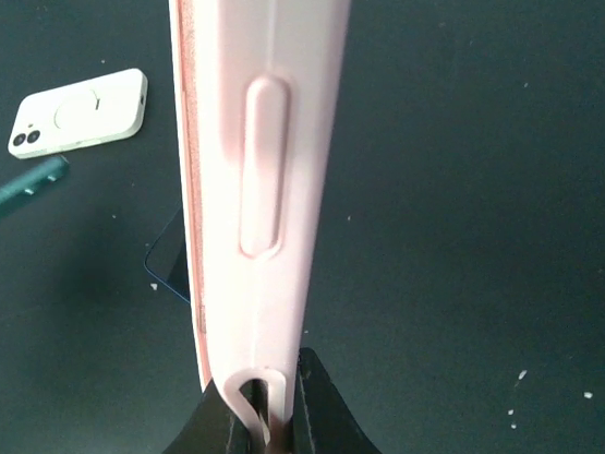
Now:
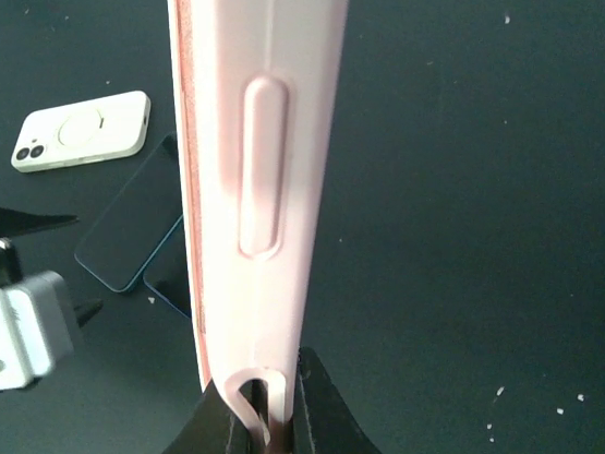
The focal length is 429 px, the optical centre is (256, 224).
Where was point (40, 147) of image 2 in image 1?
[37, 132]
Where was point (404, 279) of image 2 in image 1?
[418, 258]
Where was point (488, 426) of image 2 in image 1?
[510, 411]
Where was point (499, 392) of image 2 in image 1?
[521, 375]
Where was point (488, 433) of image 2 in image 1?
[510, 419]
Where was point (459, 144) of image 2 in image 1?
[475, 111]
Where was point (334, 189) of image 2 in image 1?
[341, 164]
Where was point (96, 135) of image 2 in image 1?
[92, 117]
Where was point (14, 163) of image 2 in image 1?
[11, 149]
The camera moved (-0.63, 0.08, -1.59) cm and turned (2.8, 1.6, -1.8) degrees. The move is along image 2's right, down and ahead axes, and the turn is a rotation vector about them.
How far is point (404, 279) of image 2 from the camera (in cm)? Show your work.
Same point in image 1: (418, 258)
Lens distortion: small
With the camera's turn undone = (418, 258) rotated by (-2.8, -1.6, 1.8) degrees = (404, 284)
Disparity in y = 284 − 279 = 5 px, too small to triangulate
Depth ≈ 28.9 cm
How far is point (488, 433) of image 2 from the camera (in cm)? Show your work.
Same point in image 1: (510, 419)
Lens distortion: small
With the camera's turn undone = (510, 419) rotated by (-2.8, -1.6, 1.8) degrees = (493, 449)
Disparity in y = 449 − 433 = 16 px
Pixels from centre = 449 − 224 = 225 px
Depth = (focal length × move down − pixels from centre × move ahead) / disparity = (429 × 0.08 − 225 × (-1.59)) / 16 = (34.32 − (-357.75)) / 16 = 392.07 / 16 = 24.5 cm
